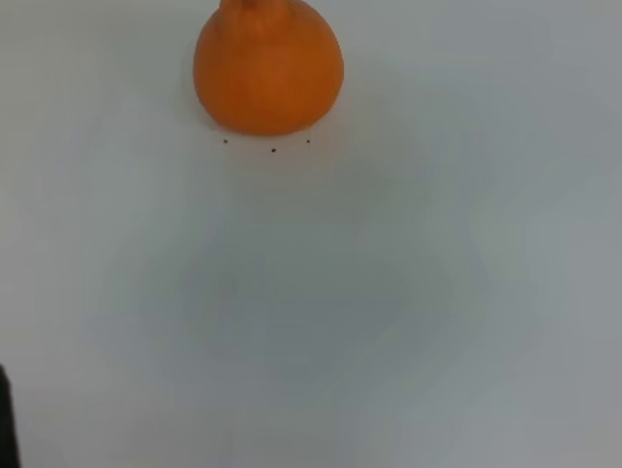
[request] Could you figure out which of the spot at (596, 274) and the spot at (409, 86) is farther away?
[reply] spot at (409, 86)
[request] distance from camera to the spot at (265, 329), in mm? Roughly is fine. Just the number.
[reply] 422
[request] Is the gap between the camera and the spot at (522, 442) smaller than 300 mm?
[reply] No
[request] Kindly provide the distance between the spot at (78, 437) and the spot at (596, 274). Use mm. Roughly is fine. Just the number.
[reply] 261
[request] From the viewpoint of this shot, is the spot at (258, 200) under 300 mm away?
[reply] No
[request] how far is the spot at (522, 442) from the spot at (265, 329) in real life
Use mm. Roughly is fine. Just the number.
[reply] 129
